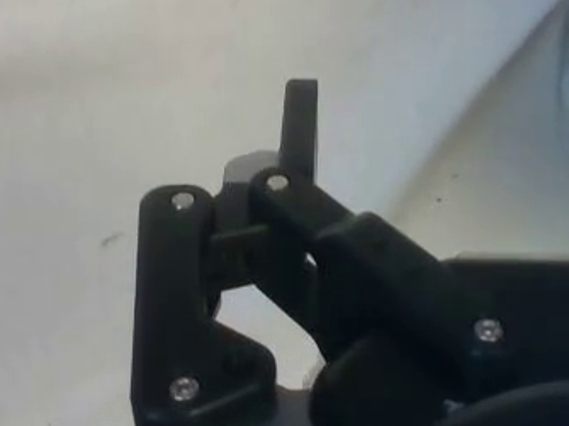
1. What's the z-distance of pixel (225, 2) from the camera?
55.1 centimetres
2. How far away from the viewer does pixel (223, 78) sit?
57.6 centimetres
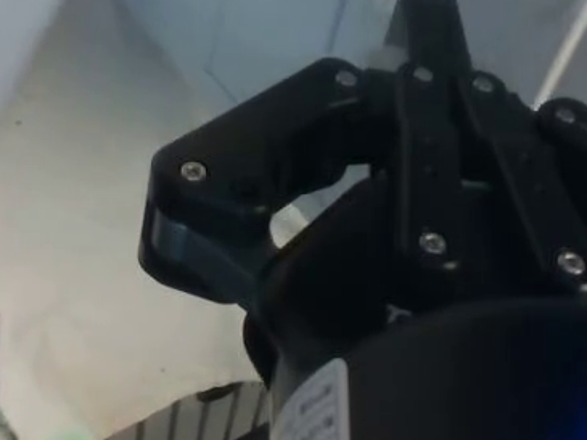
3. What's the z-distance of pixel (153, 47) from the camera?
59.7 centimetres
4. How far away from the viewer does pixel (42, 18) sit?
51.0 centimetres
